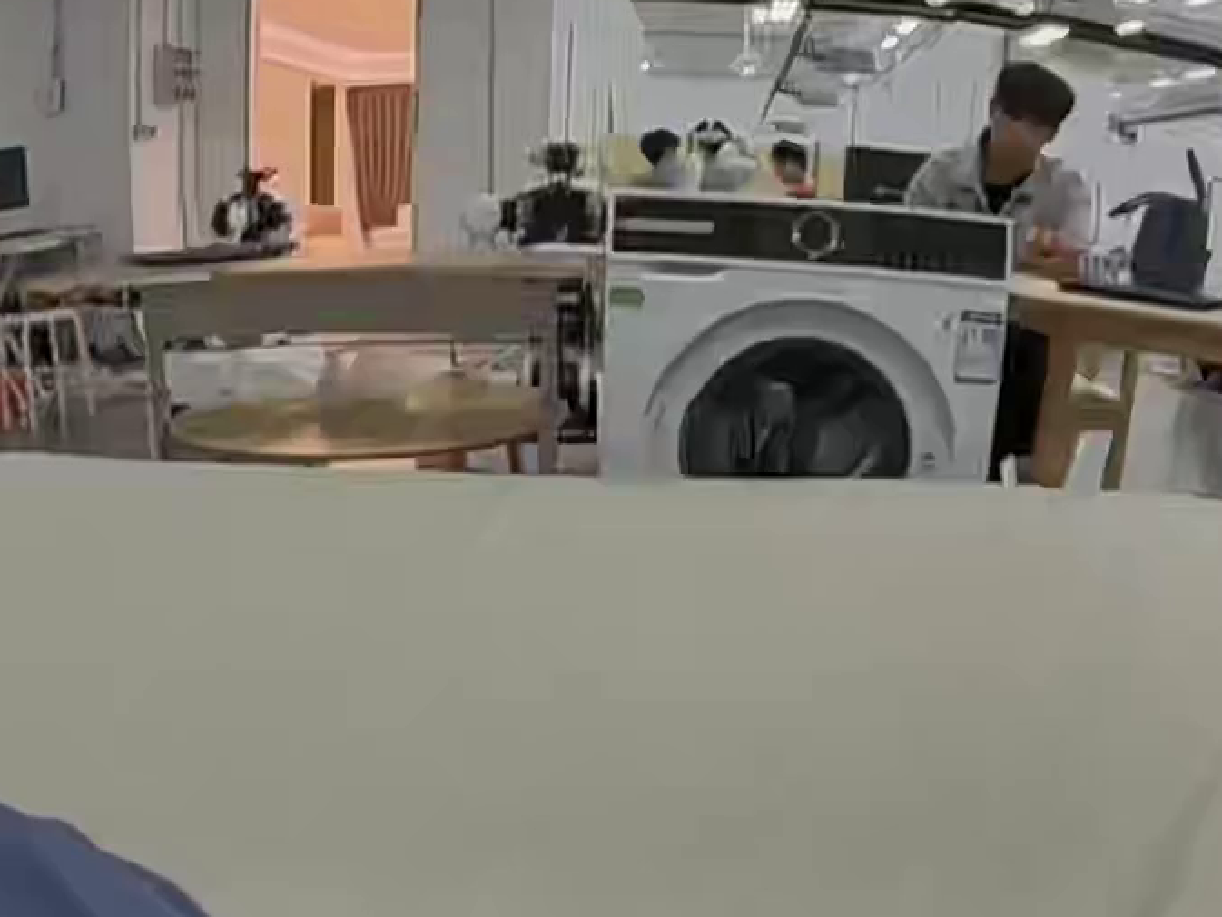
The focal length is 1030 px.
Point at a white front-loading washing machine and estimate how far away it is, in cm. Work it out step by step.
Position in the image: (776, 336)
Opposite edges: (604, 331), (1003, 351)
Apparent size = sqrt((1003 - 604)^2 + (351 - 331)^2) = 400 px
Physical size: about 58.1 cm
Depth = focal length * physical size / apparent size = 1030 * 58.1 / 400 = 149.6 cm
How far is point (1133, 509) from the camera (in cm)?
94.6
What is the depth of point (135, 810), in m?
0.432
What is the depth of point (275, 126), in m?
5.854
